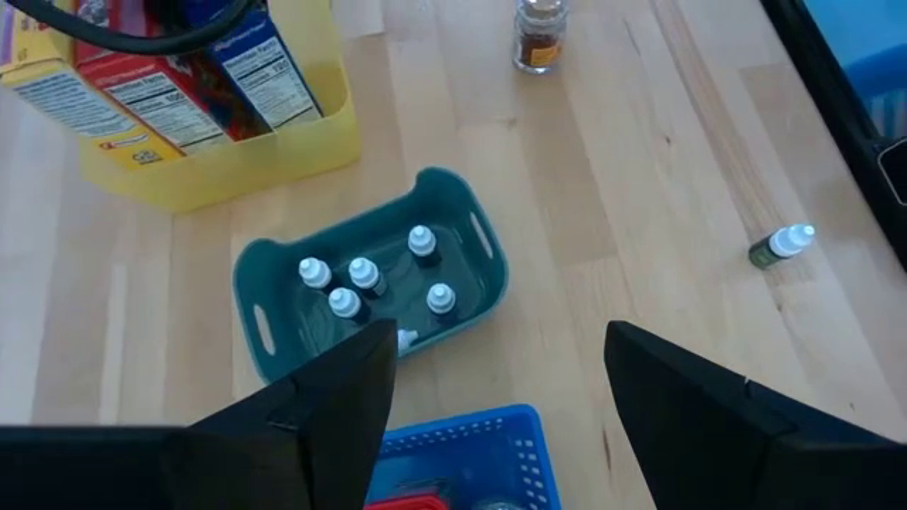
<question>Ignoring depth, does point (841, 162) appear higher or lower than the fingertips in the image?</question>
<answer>higher</answer>
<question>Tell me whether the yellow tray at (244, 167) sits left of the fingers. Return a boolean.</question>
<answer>true</answer>
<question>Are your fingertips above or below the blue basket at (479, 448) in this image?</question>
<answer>above</answer>
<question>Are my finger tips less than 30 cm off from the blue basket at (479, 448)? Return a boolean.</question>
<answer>true</answer>
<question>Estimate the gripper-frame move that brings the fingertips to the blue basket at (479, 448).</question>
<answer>0.3 cm right, 15.5 cm down and 13.4 cm forward</answer>
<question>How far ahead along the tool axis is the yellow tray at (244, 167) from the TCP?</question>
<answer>23.3 cm</answer>
